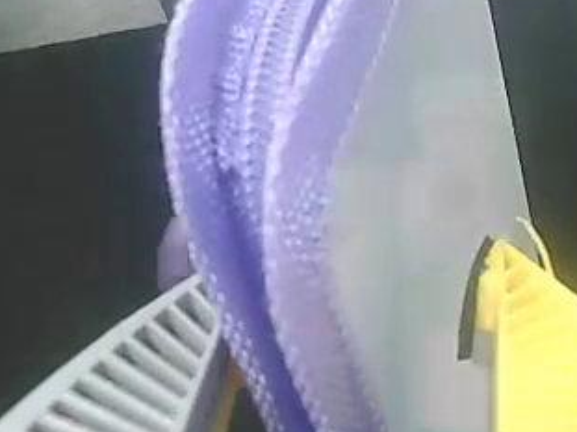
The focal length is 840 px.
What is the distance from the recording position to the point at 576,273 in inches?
13.66

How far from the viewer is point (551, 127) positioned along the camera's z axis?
1.360 feet

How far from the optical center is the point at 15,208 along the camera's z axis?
0.39 m

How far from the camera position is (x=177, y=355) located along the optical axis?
10.0 cm

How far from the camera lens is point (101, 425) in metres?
0.09

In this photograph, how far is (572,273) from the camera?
34.7 centimetres

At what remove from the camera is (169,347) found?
3.98 inches

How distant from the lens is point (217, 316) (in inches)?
4.20
